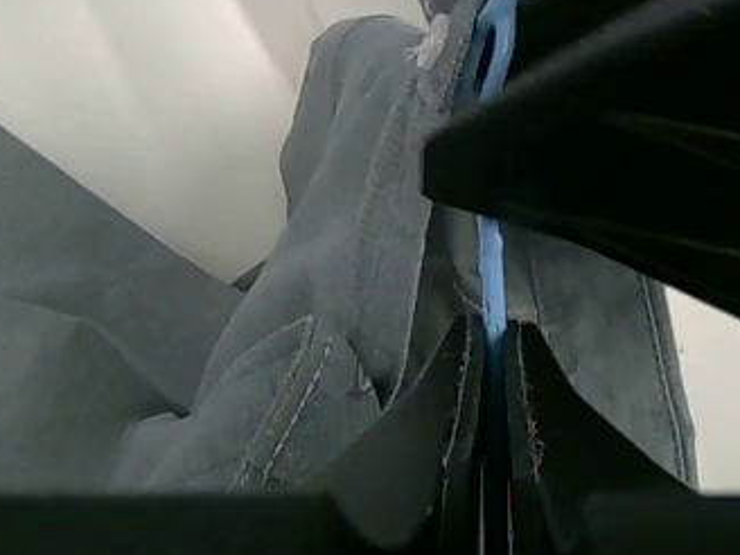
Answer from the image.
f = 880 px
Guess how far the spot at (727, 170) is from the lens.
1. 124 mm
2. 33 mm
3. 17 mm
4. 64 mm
1.
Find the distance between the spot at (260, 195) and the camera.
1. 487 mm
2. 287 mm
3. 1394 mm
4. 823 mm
1.
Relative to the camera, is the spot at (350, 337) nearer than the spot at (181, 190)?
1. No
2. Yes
2.
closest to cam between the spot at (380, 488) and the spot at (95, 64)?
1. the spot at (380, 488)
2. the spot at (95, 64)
1.
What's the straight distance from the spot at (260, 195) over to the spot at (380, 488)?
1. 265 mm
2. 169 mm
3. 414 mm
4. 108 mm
3.
